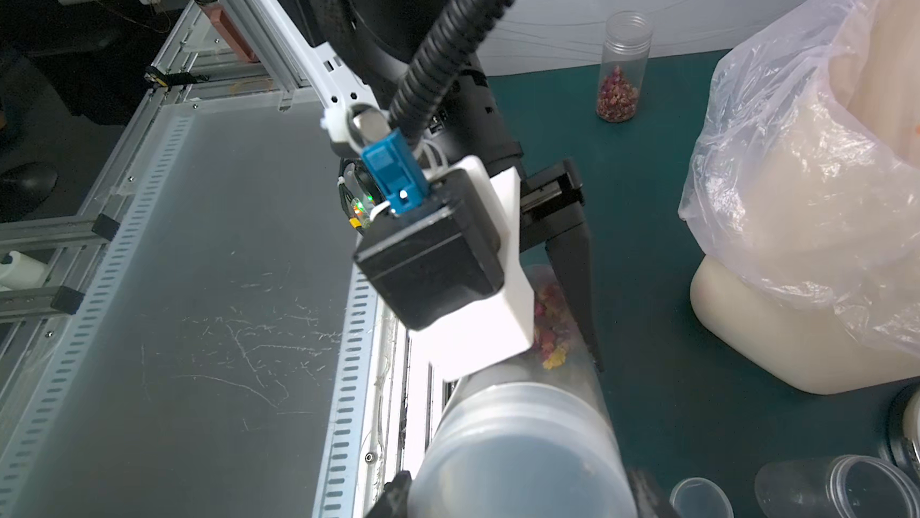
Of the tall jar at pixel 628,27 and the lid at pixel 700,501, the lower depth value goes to the lid.
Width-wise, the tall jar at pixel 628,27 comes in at 6.2cm.
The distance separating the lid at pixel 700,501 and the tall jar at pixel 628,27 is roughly 54.3cm.
